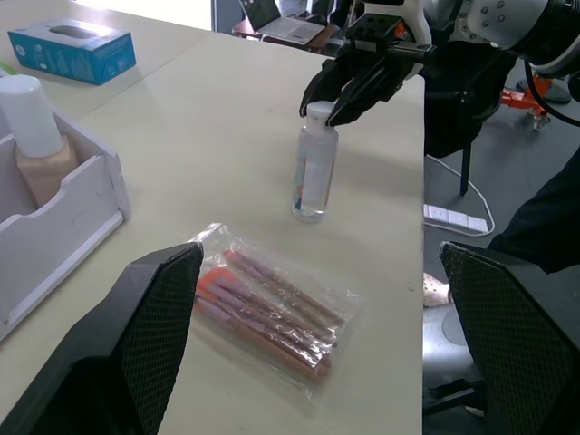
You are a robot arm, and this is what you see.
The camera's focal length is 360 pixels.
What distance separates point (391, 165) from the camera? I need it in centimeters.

approx. 39.6 cm

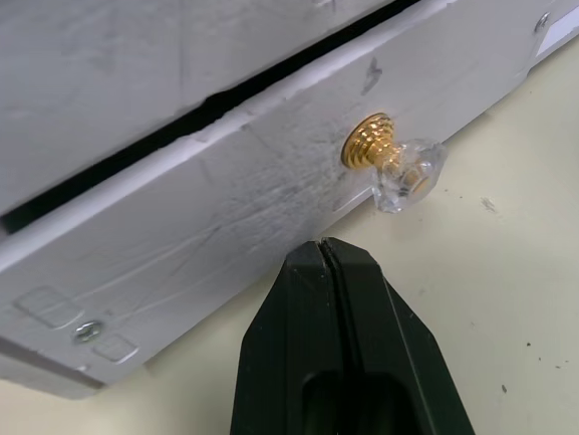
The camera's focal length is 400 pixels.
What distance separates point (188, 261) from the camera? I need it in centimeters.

approx. 7.4 cm

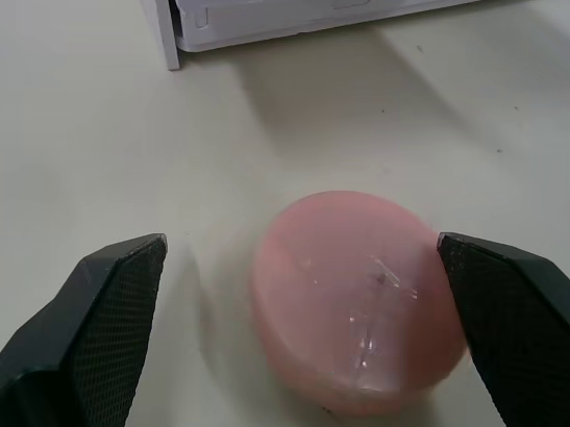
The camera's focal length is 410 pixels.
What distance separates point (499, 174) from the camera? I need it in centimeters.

approx. 14.4 cm

